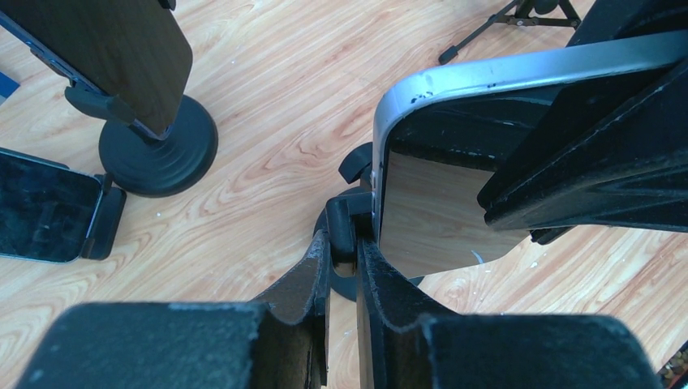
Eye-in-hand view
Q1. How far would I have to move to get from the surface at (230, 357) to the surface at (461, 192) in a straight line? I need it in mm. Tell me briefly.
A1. The surface at (230, 357) and the surface at (461, 192) sit about 91 mm from each other.

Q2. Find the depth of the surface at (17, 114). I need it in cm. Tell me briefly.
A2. The z-distance from the camera to the surface at (17, 114) is 36.1 cm.

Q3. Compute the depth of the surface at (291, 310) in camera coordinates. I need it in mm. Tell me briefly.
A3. The z-distance from the camera to the surface at (291, 310) is 71 mm.

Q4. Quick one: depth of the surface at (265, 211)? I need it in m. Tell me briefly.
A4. The depth of the surface at (265, 211) is 0.343 m.

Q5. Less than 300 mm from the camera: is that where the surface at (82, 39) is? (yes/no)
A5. Yes

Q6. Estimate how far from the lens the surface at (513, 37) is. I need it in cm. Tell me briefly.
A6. Seen from the camera, the surface at (513, 37) lies at a depth of 41.2 cm.

